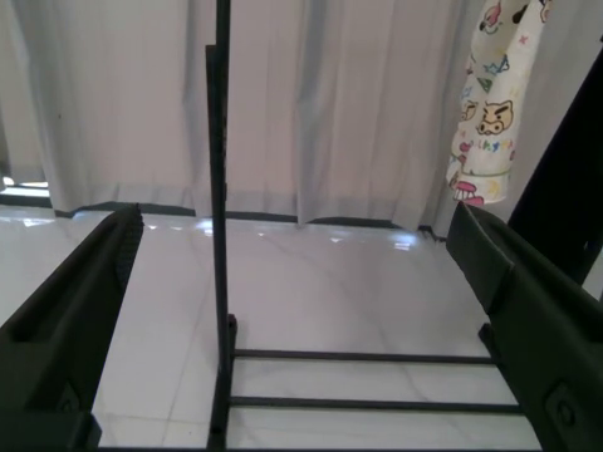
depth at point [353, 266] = 54.7 in
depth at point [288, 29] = 50.8 in
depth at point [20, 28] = 44.0 in
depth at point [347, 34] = 51.6 in
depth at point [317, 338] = 42.6 in
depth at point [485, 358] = 42.6 in
